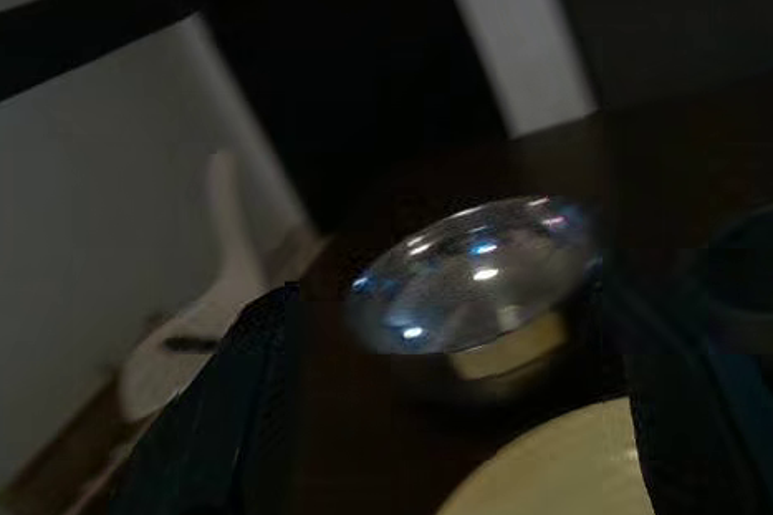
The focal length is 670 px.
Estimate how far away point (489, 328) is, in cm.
38.2
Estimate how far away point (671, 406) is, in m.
0.083
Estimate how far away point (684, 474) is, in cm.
8.0
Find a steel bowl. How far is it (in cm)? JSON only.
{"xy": [469, 305], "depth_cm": 40.5}
